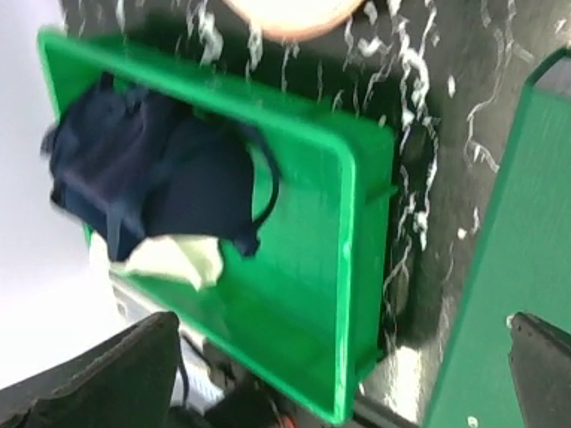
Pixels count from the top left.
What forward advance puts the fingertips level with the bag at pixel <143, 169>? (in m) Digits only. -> 0.236
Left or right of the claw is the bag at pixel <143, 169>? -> left
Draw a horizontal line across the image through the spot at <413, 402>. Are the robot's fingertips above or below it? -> above
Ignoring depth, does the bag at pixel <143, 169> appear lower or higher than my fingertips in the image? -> higher
